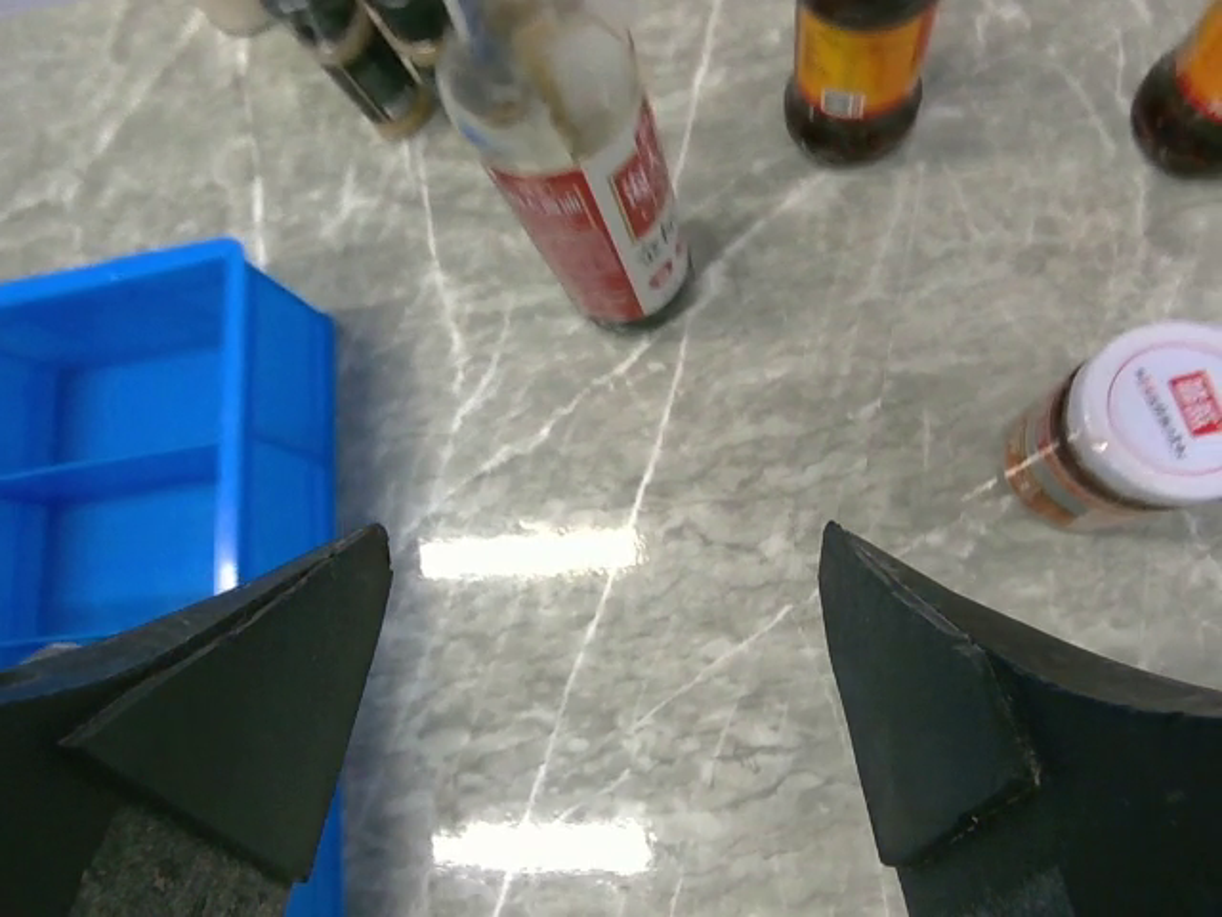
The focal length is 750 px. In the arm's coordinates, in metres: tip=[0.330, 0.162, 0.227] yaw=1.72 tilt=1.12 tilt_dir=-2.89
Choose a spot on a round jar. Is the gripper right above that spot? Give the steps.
Round jar: at (1121, 444)
Spot straight below the gripper: (719, 597)
Error right in the picture ≈ 0.144 m
Error up in the picture ≈ 0.043 m
Picture right, in the arm's axes = (cos(yaw), sin(yaw)) = (cos(1.72), sin(1.72)) = (-0.149, 0.989)
Picture up, in the arm's axes = (-sin(yaw), cos(yaw)) = (-0.989, -0.149)
Move = error right × picture right + error up × picture up = 0.144 × (-0.149, 0.989) + 0.043 × (-0.989, -0.149) = (-0.064, 0.136) m
New position = tip + move = (0.330, 0.162) + (-0.064, 0.136) = (0.266, 0.298) m
Distance to move = √((-0.064)² + 0.136²) = 0.150 m
Lined up (within 0.02 m)? 0.150 ≥ 0.02, so no
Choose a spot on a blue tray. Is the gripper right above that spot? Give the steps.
Blue tray: at (167, 377)
Spot straight below the gripper: (719, 597)
Error right in the picture ≈ -0.315 m
Error up in the picture ≈ 0.128 m
Picture right, in the arm's axes = (cos(yaw), sin(yaw)) = (cos(1.72), sin(1.72)) = (-0.149, 0.989)
Picture up, in the arm's axes = (-sin(yaw), cos(yaw)) = (-0.989, -0.149)
Move = error right × picture right + error up × picture up = -0.315 × (-0.149, 0.989) + 0.128 × (-0.989, -0.149) = (-0.080, -0.331) m
New position = tip + move = (0.330, 0.162) + (-0.080, -0.331) = (0.250, -0.169) m
Distance to move = √((-0.080)² + (-0.331)²) = 0.341 m
Lined up (within 0.02 m)? 0.341 ≥ 0.02, so no
